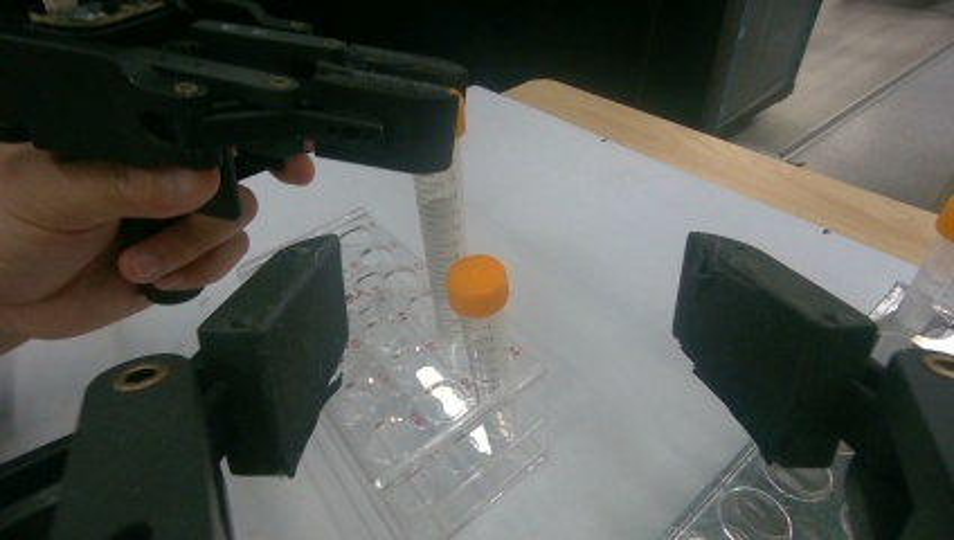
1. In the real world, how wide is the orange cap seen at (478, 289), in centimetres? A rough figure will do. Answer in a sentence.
A grasp on the orange cap seen at (478, 289) requires a jaw opening of about 2 cm.
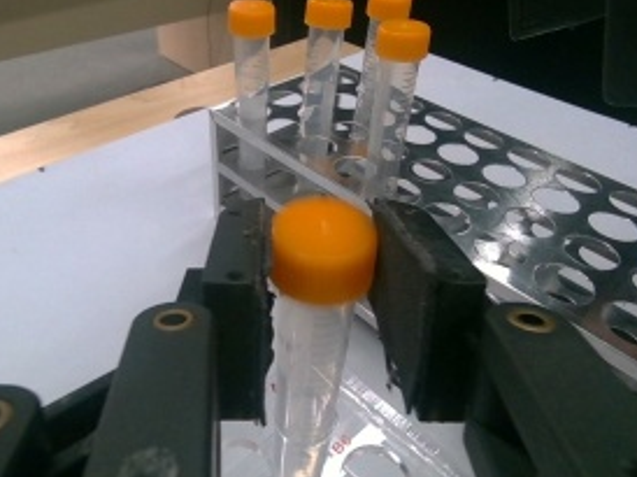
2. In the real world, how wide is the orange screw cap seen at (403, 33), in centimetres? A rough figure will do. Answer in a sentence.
A grasp on the orange screw cap seen at (403, 33) requires a jaw opening of about 2 cm.
